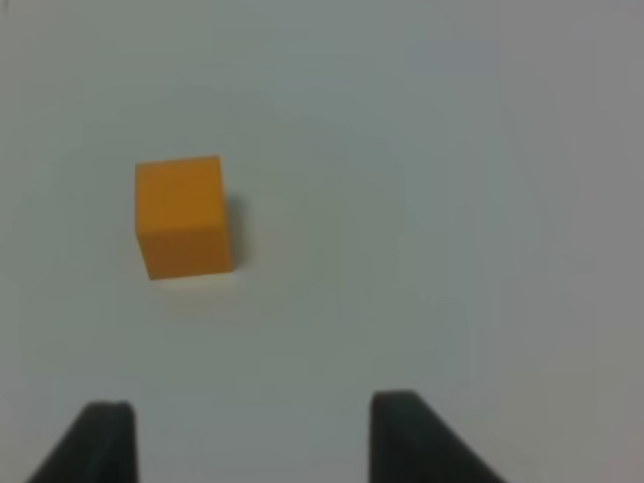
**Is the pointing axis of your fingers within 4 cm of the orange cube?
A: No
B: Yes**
A: No

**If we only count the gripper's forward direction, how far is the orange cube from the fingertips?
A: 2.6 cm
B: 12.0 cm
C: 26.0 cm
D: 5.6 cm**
C: 26.0 cm

